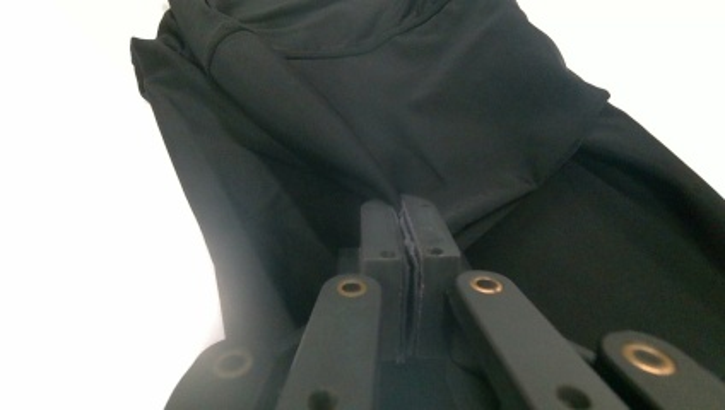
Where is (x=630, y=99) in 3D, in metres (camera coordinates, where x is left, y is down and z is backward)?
(-0.135, -0.053, -0.186)

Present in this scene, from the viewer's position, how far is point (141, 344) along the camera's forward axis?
0.135 m

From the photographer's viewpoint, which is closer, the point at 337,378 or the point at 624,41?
the point at 337,378

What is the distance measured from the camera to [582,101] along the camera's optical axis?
0.594 feet

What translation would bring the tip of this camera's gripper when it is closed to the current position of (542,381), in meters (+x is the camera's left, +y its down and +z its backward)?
(-0.015, 0.017, 0.064)

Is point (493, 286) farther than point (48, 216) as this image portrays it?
No

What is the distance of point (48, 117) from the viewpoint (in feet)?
0.630

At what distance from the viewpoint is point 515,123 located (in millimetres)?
184

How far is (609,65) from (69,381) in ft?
0.923

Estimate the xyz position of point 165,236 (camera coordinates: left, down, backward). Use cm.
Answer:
(8.3, 1.4, -15.6)

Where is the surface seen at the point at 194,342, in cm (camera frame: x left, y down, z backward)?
(5.9, 4.9, -13.0)

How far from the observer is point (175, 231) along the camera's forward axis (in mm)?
157

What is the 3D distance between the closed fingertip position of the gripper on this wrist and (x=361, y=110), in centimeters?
8.2

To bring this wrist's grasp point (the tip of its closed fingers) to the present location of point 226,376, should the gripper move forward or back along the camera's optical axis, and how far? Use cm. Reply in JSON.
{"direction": "back", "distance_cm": 5.8}

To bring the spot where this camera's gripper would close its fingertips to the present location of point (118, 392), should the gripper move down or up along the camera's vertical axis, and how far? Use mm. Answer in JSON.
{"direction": "down", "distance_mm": 59}

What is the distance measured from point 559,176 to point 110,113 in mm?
231

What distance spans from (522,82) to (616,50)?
6.9cm

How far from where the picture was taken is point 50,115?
19.3 cm

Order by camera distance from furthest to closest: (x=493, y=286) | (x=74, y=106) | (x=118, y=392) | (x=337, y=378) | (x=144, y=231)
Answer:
(x=74, y=106) > (x=144, y=231) > (x=118, y=392) > (x=493, y=286) > (x=337, y=378)

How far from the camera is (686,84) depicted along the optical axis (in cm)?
19.0

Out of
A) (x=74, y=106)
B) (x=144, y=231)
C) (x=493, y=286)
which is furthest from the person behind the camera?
(x=74, y=106)

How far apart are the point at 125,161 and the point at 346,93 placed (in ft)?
0.363

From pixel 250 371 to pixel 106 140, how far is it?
17.8 cm

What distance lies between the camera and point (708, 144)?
0.171 metres

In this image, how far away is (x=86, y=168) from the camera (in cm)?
17.6

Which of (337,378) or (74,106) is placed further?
(74,106)

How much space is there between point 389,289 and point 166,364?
9.9 cm
